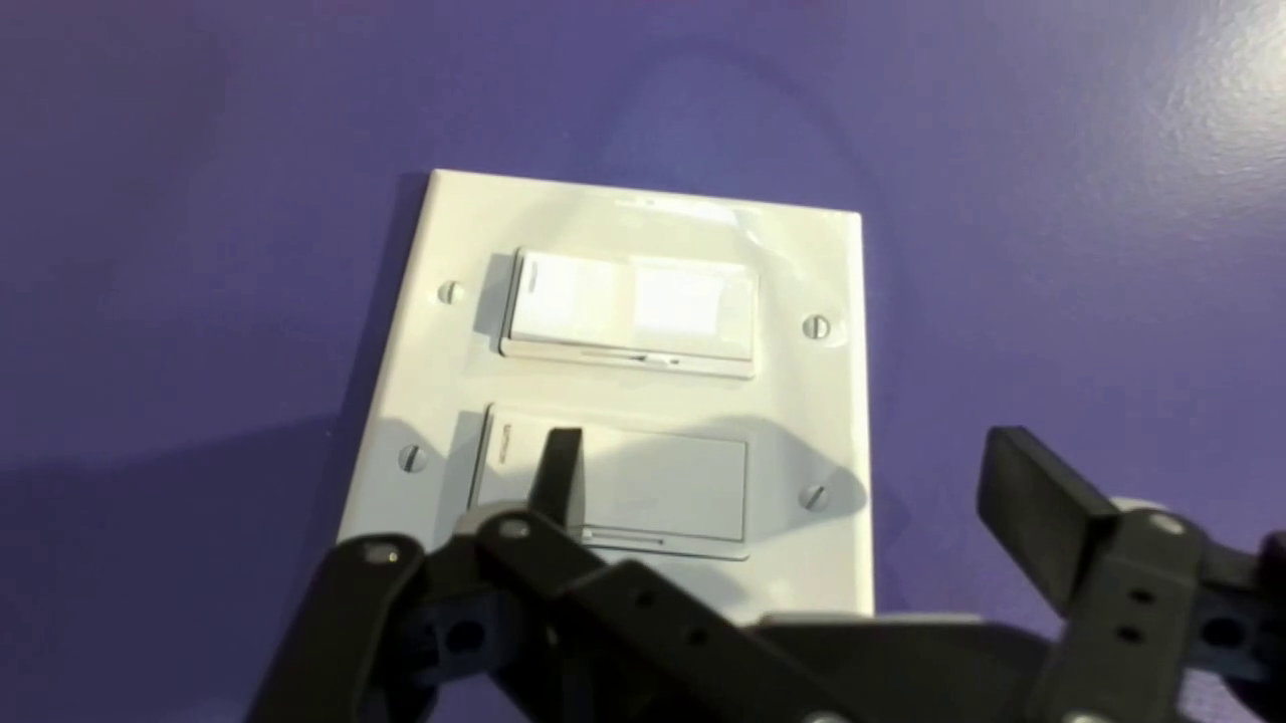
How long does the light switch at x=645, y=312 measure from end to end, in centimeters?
roughly 6.4 centimeters
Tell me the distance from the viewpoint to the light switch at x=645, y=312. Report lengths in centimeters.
roughly 19.4 centimeters
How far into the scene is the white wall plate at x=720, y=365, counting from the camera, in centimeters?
roughly 18.8 centimeters
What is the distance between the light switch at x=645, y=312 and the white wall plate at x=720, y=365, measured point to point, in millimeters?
roughly 24 millimeters
